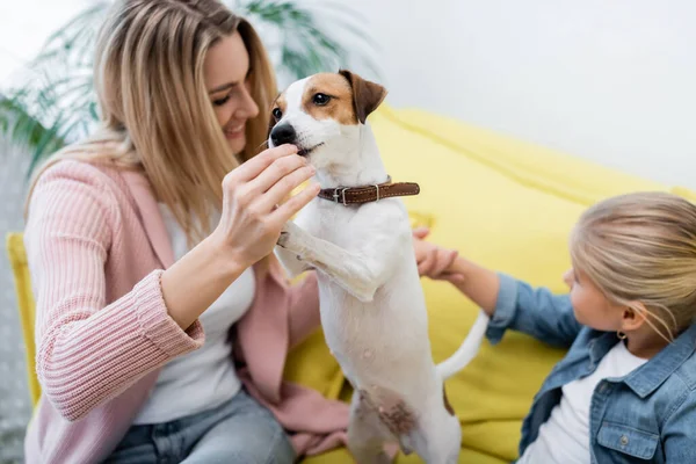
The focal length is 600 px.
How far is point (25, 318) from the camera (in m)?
1.200
